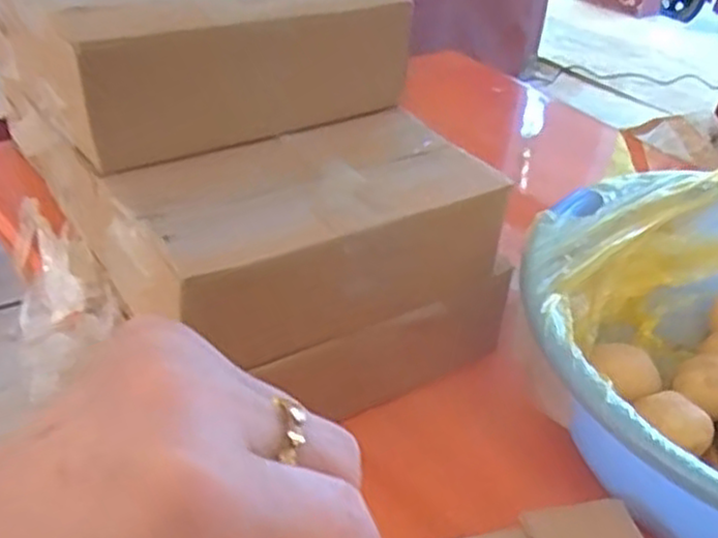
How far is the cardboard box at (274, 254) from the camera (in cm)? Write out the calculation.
Edge pixels: (112, 278), (511, 184)
Actual span ~ 23.8 cm
Span in the image = sqrt((511 - 112)**2 + (278 - 184)**2) = 410 px
Focal length ~ 760 px
Distance = focal length * actual span / span in the image = 760 * 23.8 / 410 = 44.1 cm
